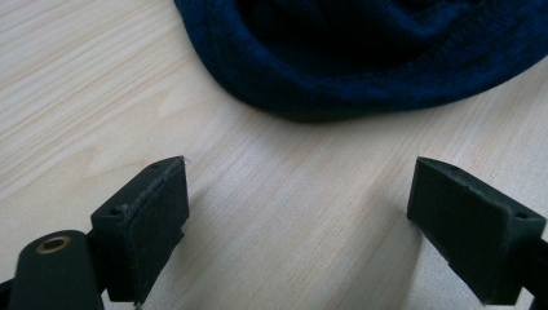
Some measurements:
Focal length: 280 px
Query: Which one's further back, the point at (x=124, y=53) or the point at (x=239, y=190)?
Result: point at (x=124, y=53)
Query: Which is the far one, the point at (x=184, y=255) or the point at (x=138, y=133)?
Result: point at (x=138, y=133)
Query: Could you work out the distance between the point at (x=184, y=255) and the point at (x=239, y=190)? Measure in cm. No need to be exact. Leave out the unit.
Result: 3
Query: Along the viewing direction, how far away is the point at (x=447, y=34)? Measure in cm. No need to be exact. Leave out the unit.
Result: 11
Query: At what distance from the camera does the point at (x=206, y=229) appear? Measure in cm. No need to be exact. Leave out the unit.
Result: 10
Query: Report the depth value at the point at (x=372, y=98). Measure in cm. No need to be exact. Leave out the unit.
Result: 11
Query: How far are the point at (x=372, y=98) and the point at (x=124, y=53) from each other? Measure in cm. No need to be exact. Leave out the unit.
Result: 12
